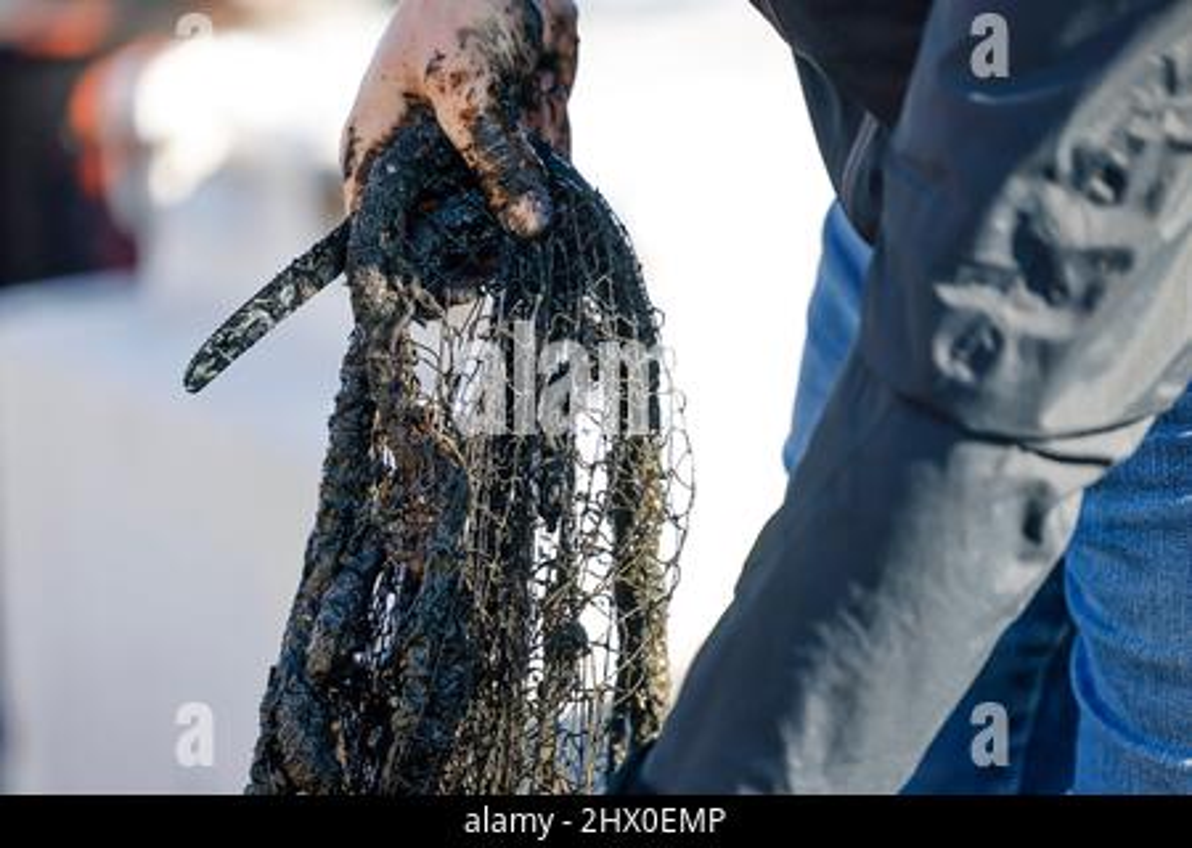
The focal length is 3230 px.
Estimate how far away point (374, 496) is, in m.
1.686
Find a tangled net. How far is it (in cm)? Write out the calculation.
Location: (475, 499)
Edge pixels: (433, 123), (464, 791)
Size in pixels = sqrt((464 - 433)**2 + (791 - 123)**2) = 669 px
Actual size ~ 35.0 cm
Distance = focal length * actual size / size in pixels = 3230 * 35.0 / 669 = 169.0 cm
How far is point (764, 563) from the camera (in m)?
1.381
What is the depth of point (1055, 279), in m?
1.336
